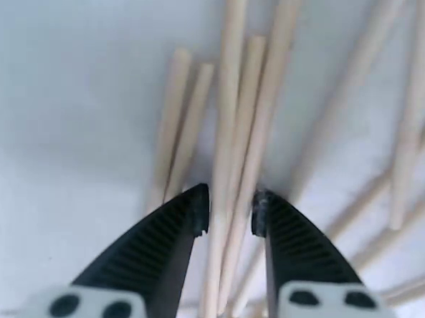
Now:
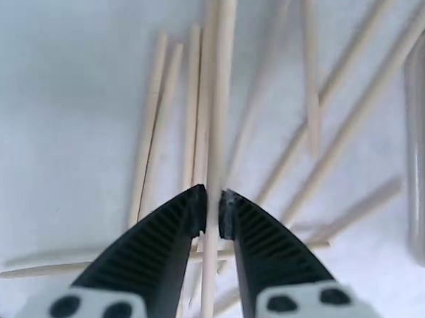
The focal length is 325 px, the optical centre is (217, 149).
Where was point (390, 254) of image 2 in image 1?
out of view
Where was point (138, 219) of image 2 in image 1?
hidden
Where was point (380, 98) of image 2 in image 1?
out of view
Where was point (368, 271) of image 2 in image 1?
out of view
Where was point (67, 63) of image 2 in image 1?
[43, 87]
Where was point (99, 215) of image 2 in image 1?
hidden
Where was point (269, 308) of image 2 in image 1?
on the gripper
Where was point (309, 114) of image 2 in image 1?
[396, 162]
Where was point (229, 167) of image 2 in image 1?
hidden
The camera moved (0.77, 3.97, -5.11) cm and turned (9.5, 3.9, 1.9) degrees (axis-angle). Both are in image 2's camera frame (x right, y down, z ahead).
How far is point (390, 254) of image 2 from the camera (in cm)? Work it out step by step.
Match in image 1: out of view, so can't triangulate
Depth by eye ≈ 20.0 cm
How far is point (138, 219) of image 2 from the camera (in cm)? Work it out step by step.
Match in image 1: hidden, so can't triangulate
Depth by eye ≈ 18.6 cm
